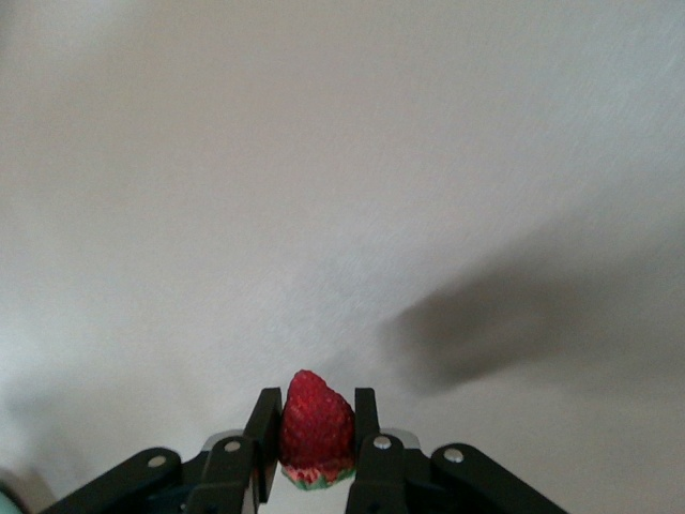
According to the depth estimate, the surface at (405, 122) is 0.178 m from the camera.
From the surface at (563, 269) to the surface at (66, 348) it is 0.358 m.
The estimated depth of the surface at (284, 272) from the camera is 0.219 m.
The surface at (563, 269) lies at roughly 0.159 m from the camera.
